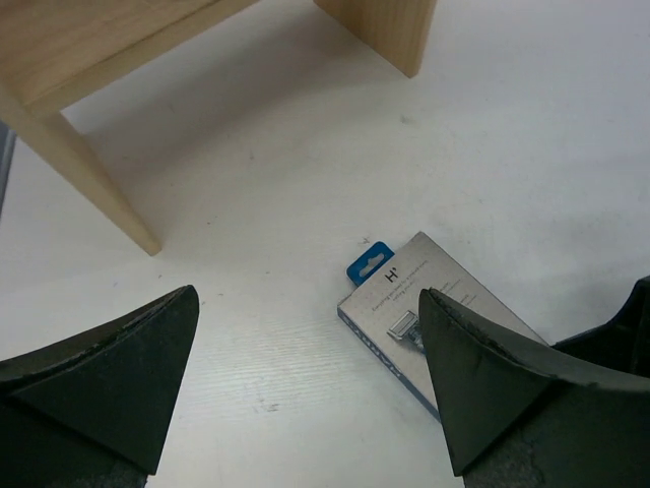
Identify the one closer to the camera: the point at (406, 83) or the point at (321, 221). point at (321, 221)
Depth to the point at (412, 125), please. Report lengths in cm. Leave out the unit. 48.0
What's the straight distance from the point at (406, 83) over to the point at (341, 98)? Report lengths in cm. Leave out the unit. 8.6
